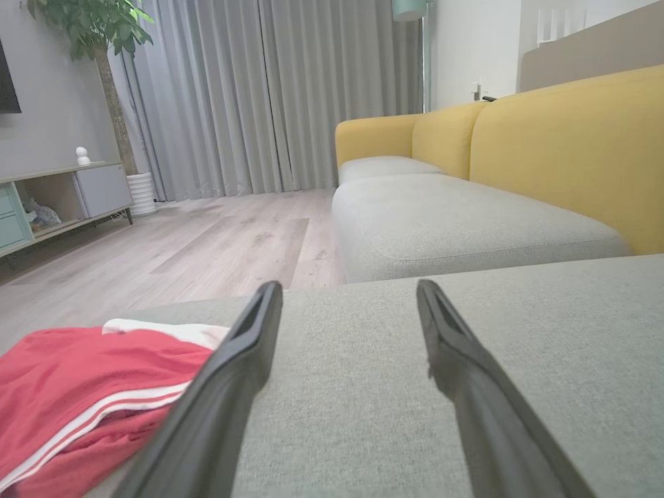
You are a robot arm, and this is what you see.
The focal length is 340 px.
1. Would you say the spot at pixel (230, 115) sits under 6.7 m away from the camera? (yes/no)
Yes.
2. Would you say the spot at pixel (241, 281) sits under 2 m away from the camera? (yes/no)
Yes.
3. Would you say the spot at pixel (162, 211) sits under 7 m away from the camera? (yes/no)
Yes.
4. Would you say the spot at pixel (153, 62) sits under 5 m away from the camera? (yes/no)
Yes.
5. Would you say the spot at pixel (237, 183) sits under 8.2 m away from the camera? (yes/no)
Yes.
